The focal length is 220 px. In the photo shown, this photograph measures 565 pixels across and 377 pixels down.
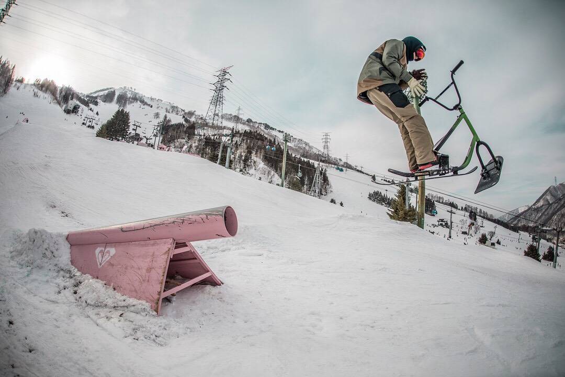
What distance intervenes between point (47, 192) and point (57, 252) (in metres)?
5.80

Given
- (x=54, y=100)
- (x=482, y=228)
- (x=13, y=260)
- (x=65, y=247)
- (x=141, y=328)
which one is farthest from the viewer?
(x=482, y=228)

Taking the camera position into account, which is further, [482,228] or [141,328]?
[482,228]

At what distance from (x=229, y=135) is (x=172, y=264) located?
28.0 metres

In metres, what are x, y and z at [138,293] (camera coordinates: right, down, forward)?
(-1.50, 1.09, 2.28)

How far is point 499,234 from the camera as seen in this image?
6881 cm

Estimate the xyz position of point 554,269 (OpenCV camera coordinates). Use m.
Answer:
(8.82, 2.64, 7.09)

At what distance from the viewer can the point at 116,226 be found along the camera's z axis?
8.27ft

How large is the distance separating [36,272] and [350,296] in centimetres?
390

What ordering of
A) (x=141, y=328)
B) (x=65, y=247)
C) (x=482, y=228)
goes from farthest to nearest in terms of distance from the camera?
(x=482, y=228) > (x=65, y=247) > (x=141, y=328)

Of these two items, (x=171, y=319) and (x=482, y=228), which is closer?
(x=171, y=319)

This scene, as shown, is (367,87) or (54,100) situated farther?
(54,100)

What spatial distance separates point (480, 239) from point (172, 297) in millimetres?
57644

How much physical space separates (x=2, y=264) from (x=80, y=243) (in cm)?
64

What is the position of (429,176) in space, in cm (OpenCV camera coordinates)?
(211, -18, 312)

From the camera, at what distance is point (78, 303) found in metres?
2.10

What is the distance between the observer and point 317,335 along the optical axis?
2246 mm

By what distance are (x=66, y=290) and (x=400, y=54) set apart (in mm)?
4397

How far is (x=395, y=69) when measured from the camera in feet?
8.03

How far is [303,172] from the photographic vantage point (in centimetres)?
7150

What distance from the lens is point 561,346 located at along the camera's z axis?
1782mm

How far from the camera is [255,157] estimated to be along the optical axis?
7119 centimetres

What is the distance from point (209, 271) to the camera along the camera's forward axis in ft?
9.59
